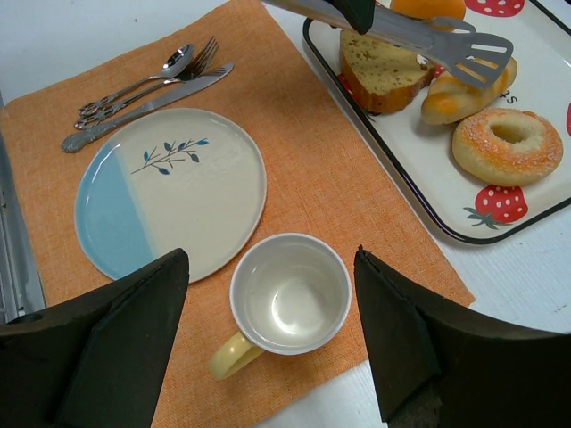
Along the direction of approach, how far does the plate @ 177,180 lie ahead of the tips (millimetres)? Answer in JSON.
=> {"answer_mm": 191}
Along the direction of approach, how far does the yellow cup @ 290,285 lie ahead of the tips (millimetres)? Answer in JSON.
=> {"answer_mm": 74}
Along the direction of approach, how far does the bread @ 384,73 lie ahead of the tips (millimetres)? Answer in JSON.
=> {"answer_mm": 289}
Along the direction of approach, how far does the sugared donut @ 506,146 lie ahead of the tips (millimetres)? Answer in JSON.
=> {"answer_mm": 180}
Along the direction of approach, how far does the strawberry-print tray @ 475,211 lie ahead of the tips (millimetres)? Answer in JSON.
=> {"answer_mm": 143}
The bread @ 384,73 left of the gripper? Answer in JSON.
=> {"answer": false}
